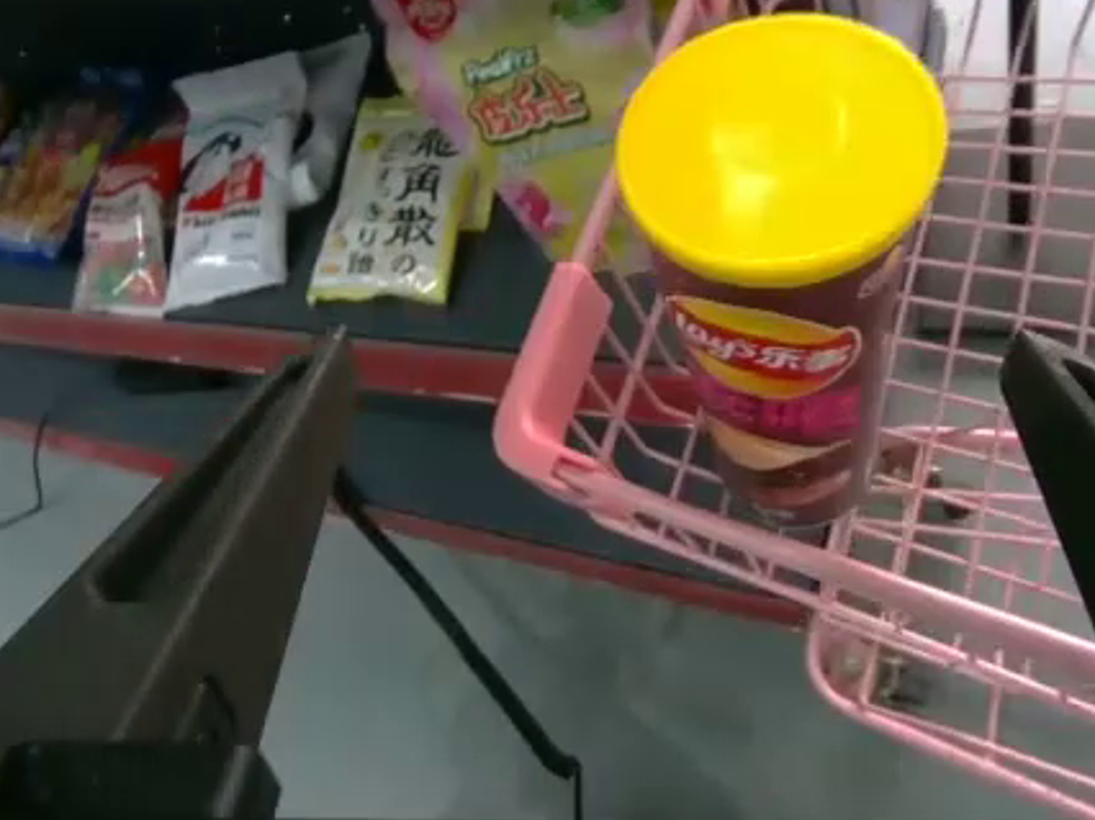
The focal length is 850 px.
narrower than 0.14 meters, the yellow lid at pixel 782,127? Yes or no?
yes
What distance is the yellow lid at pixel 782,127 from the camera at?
17.2 centimeters
